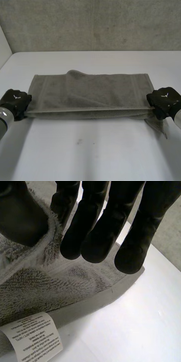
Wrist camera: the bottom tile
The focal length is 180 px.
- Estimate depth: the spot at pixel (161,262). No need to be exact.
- 580 millimetres
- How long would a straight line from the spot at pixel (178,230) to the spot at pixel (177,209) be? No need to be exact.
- 65 millimetres
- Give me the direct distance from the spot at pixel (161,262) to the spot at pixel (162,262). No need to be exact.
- 11 millimetres
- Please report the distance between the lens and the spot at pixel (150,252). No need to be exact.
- 590 millimetres
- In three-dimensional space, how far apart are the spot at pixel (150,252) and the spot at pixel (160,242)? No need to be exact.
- 83 millimetres
